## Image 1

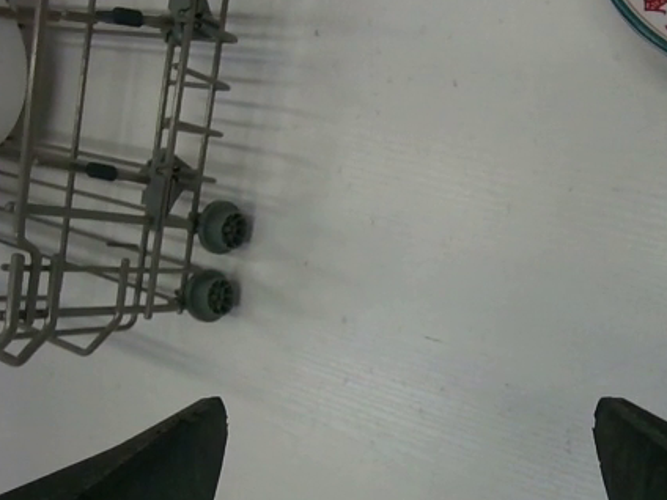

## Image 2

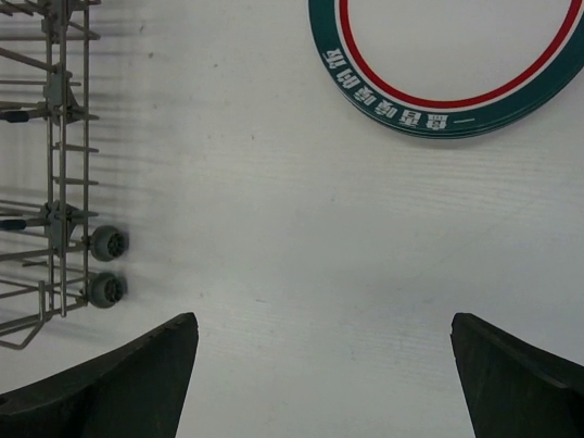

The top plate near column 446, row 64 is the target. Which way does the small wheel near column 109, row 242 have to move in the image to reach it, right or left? right
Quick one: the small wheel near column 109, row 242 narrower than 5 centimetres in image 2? Yep
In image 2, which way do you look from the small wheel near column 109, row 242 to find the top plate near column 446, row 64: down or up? up
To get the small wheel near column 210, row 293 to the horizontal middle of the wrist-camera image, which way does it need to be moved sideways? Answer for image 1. right
